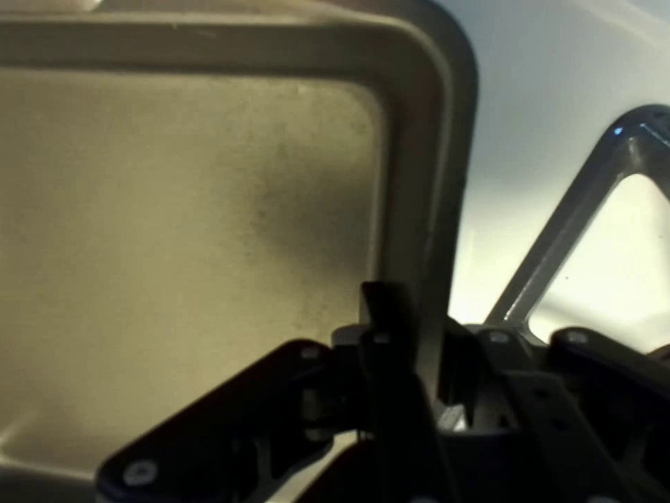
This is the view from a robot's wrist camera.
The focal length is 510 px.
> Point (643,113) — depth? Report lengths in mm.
Approx. 227 millimeters
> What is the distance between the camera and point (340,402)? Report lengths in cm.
Approx. 12 centimeters
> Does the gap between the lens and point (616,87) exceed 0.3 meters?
No
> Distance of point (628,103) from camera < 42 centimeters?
Yes
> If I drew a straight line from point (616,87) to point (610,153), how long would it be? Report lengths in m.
Approx. 0.03 meters
